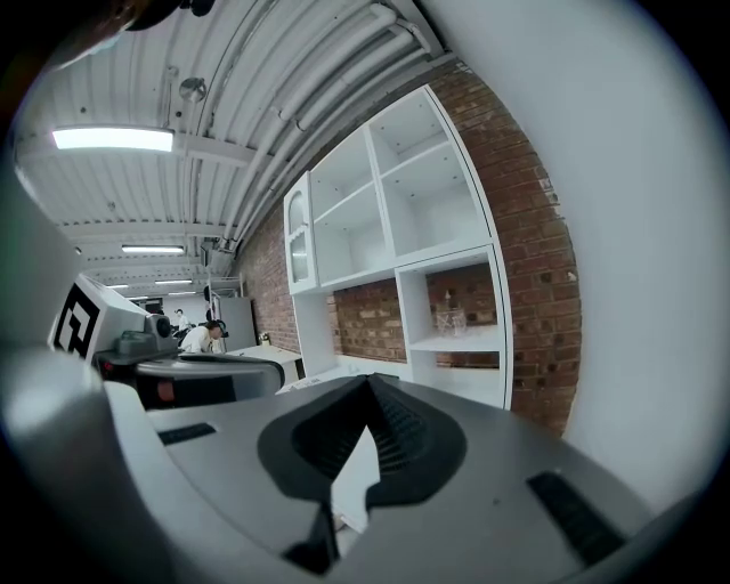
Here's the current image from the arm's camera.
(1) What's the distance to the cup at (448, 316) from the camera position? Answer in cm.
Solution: Maybe 48.6 cm.
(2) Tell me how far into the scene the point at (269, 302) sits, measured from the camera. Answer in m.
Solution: 2.060 m.
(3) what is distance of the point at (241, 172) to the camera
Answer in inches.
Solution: The camera is 64.8 in from the point at (241, 172).
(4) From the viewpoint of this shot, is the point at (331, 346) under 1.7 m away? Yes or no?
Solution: yes
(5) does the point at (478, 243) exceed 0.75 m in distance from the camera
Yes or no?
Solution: no
